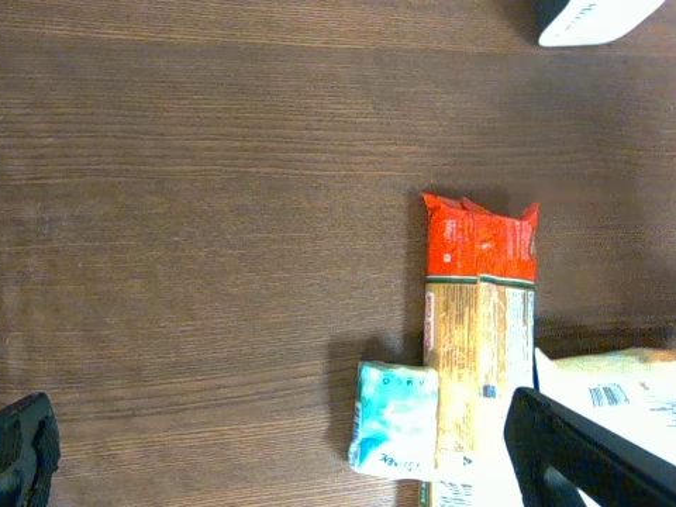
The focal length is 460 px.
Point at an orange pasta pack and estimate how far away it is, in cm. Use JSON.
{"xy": [482, 245], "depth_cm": 33.3}
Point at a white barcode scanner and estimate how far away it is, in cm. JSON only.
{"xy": [579, 21], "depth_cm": 37.0}
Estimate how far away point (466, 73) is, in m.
0.388
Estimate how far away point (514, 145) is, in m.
0.388
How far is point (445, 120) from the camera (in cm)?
37.9
